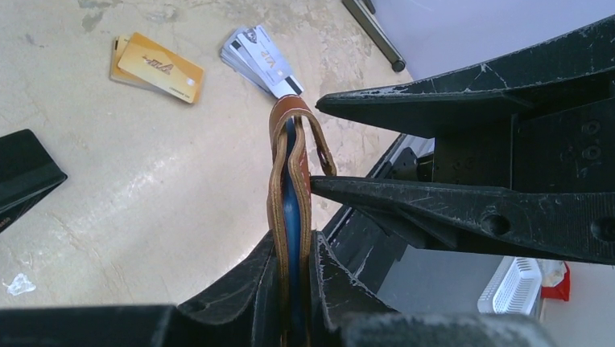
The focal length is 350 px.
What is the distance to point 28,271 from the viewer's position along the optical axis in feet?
0.967

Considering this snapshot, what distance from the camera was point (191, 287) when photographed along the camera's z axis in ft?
1.222

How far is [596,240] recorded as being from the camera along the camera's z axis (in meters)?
0.108

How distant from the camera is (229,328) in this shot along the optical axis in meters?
0.042

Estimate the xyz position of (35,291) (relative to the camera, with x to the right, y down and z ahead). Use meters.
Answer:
(-0.231, 0.100, 0.294)

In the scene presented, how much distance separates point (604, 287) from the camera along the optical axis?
2.433m

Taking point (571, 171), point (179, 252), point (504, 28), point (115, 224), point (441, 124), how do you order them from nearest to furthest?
point (571, 171) < point (441, 124) < point (115, 224) < point (179, 252) < point (504, 28)

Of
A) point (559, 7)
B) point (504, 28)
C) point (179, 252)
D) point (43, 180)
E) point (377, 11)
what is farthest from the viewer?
point (377, 11)

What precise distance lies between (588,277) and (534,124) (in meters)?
3.292

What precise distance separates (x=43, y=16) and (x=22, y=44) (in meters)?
0.040

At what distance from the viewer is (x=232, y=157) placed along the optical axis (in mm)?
449

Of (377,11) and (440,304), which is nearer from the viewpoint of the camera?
(440,304)

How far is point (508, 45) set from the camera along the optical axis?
0.673 m

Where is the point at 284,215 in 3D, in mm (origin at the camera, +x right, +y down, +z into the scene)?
(-7, 13, 108)

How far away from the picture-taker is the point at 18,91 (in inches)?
12.87

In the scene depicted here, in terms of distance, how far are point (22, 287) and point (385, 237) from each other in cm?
46.8

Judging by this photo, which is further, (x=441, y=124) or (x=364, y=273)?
(x=364, y=273)

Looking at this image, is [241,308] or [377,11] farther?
[377,11]

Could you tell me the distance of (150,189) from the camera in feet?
1.231

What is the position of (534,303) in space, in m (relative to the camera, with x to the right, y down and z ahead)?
(0.530, 0.303, 0.782)

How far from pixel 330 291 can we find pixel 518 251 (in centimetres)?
9.7

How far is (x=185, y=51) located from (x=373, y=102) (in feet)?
1.221

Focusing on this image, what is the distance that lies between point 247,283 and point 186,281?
0.320 m
